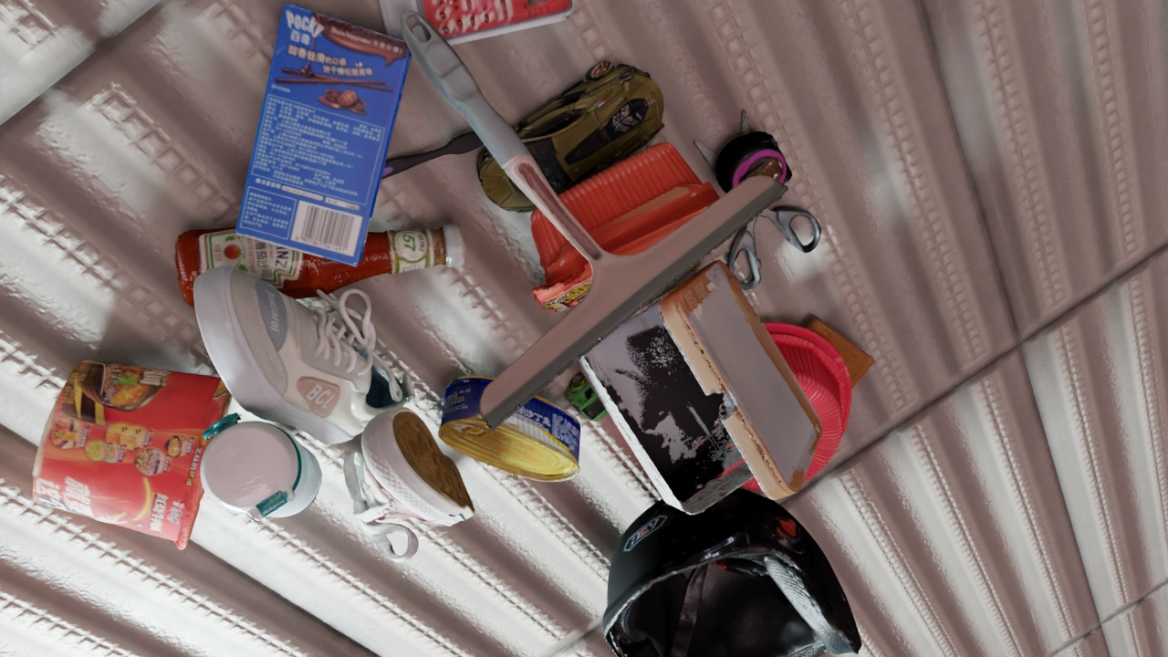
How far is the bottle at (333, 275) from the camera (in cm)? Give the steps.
Edges: (175, 267), (465, 253)
True size parallel to the image plane ≈ 21.9 cm
Apparent size = √((465 - 175)² + (267 - 253)²) = 290 px
Focal length ≈ 840 px
Depth = focal length · true size / apparent size = 840 · 21.9 / 290 = 63.4 cm
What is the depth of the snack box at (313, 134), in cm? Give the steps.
Edges: (346, 21), (290, 248)
True size parallel to the image plane ≈ 16.0 cm
Apparent size = √((346 - 290)² + (248 - 21)²) = 234 px
Depth = focal length · true size / apparent size = 840 · 16.0 / 234 = 57.4 cm
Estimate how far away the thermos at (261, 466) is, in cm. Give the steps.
Edges: (200, 469), (321, 469)
True size parallel to the image plane ≈ 9.1 cm
Apparent size = 321 - 200 = 121 px
Depth = focal length · true size / apparent size = 840 · 9.1 / 121 = 63.2 cm
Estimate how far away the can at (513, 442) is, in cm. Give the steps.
Edges: (443, 405), (579, 456)
True size parallel to the image plane ≈ 13.3 cm
Apparent size = √((579 - 443)² + (456 - 405)²) = 145 px
Depth = focal length · true size / apparent size = 840 · 13.3 / 145 = 77.0 cm
